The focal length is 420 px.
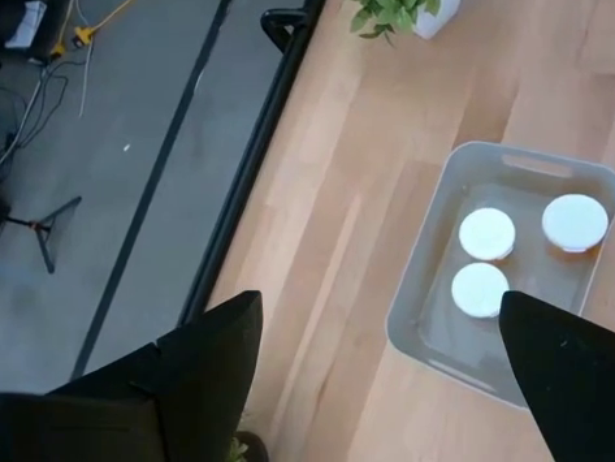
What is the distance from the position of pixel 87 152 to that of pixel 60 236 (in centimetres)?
46.1

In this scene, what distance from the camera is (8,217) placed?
2.423 m

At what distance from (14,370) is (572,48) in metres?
2.503

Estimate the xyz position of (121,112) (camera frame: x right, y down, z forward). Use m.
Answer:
(-0.978, -0.624, 2.267)

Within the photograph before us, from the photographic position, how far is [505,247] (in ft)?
1.156

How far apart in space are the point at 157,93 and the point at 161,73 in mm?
116

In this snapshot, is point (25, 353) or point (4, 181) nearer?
point (25, 353)

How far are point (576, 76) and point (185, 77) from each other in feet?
6.567

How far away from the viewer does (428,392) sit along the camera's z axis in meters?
0.407

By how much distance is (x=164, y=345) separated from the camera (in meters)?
0.075

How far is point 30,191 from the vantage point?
7.973 feet

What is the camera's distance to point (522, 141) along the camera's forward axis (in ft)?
1.407

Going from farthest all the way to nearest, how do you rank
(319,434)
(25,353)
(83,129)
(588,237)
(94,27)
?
1. (94,27)
2. (83,129)
3. (25,353)
4. (319,434)
5. (588,237)

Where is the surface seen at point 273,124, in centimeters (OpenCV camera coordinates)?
(-4.5, -14.5, 57.7)

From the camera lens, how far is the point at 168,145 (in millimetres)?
2034

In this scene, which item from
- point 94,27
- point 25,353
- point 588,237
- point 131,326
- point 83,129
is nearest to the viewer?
point 588,237

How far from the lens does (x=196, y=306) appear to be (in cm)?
54.3

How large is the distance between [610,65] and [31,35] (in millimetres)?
3174

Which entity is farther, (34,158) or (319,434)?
(34,158)

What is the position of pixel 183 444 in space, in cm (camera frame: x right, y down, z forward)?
(-2.0, 3.4, 6.8)

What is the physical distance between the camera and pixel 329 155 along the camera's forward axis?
529mm

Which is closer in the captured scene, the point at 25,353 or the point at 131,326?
the point at 131,326

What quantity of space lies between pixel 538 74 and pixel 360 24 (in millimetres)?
199
